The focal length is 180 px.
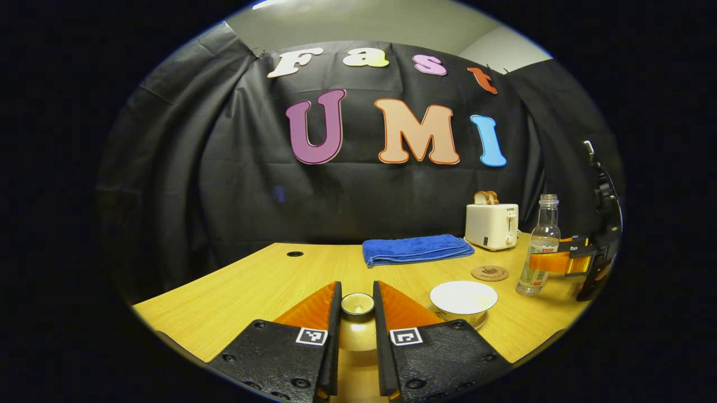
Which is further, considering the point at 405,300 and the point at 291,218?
the point at 291,218

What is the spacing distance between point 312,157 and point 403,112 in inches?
15.95

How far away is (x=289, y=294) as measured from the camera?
10.37 inches

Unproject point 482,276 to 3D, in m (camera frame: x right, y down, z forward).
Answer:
(0.256, 0.164, 0.270)

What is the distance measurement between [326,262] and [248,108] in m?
0.762

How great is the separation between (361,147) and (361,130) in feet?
0.255

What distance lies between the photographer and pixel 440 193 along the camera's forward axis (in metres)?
0.625

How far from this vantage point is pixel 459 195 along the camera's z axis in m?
0.621

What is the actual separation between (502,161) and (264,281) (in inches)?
39.10

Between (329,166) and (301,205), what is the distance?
19.7 centimetres

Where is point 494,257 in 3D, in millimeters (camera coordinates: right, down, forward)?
(373, 162, 360)

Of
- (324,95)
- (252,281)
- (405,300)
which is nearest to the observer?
(405,300)

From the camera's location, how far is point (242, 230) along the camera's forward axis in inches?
23.40

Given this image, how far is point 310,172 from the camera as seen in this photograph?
2.100 ft

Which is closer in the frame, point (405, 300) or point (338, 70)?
point (405, 300)

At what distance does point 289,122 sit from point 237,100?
29.5 cm

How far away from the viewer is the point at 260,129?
1.965 ft

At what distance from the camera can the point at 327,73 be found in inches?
23.99

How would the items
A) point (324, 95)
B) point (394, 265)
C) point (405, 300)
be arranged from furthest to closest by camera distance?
1. point (324, 95)
2. point (394, 265)
3. point (405, 300)

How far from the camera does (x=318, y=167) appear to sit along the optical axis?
0.637 meters

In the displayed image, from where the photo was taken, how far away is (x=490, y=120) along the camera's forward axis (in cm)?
58.4

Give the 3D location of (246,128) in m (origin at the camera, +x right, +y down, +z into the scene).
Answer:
(-0.450, -0.358, 0.573)

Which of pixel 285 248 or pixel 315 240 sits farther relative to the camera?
pixel 315 240
